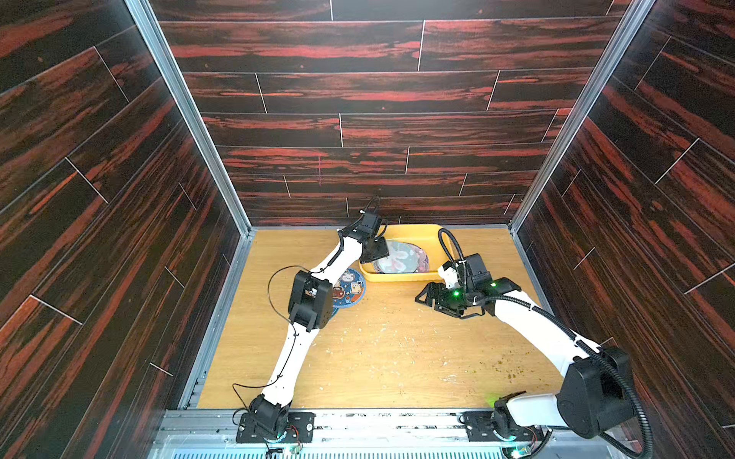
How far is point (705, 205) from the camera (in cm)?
54.5
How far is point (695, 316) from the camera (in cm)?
56.7
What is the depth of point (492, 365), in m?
0.856
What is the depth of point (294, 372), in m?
0.672
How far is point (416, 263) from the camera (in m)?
1.065
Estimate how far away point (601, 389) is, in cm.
41.3
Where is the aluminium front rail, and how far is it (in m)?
(213, 434), 0.739 m
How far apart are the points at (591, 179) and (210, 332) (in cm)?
131.0
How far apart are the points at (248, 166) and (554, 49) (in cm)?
100.1
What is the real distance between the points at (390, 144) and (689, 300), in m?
0.828
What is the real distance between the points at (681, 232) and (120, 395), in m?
1.267
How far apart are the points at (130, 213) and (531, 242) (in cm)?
130.9
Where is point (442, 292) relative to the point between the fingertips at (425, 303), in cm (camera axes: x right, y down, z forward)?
2.6, -4.7, -9.2
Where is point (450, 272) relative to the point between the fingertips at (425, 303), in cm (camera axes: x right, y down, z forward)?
5.8, -9.8, -5.3
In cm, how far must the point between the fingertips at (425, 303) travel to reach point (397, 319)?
14.8
